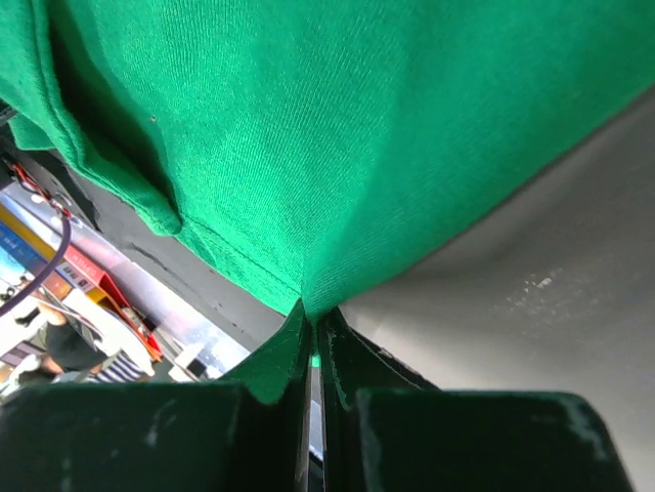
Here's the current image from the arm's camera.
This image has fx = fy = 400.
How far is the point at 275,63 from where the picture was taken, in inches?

3.4

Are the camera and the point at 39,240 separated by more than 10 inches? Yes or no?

Yes

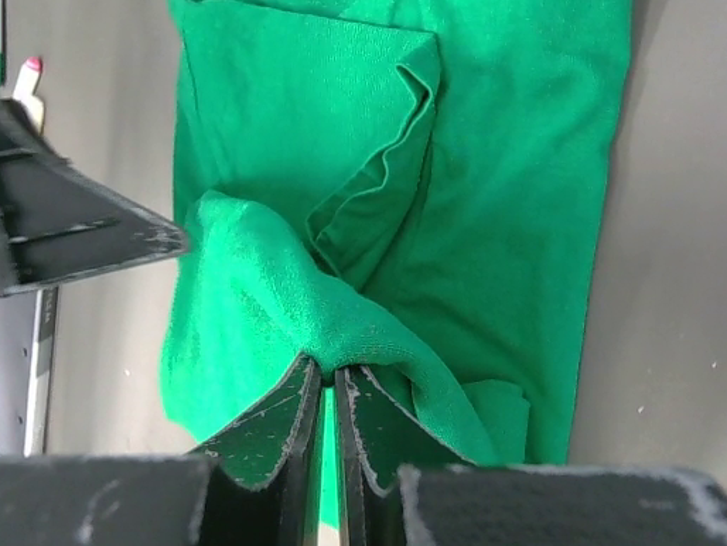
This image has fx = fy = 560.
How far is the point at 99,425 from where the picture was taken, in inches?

18.7

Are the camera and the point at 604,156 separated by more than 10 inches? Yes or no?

No

